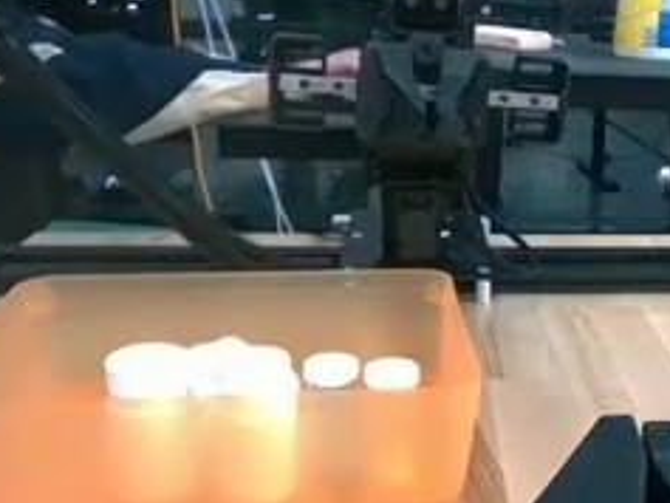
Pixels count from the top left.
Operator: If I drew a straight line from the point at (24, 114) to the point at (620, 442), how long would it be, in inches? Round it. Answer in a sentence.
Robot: The direct distance between the point at (24, 114) and the point at (620, 442) works out to 31 inches.
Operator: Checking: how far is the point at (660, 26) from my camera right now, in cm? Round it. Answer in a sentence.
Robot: The range from the camera to the point at (660, 26) is 124 centimetres.
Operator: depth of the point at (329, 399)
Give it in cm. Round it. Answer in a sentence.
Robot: The point at (329, 399) appears at a camera distance of 41 centimetres.
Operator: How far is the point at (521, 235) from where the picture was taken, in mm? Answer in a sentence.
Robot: The distance between the lens and the point at (521, 235) is 878 millimetres.
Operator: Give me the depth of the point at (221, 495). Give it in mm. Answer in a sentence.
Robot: The estimated depth of the point at (221, 495) from the camera is 438 millimetres.
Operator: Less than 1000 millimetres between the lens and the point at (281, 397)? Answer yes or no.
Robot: Yes
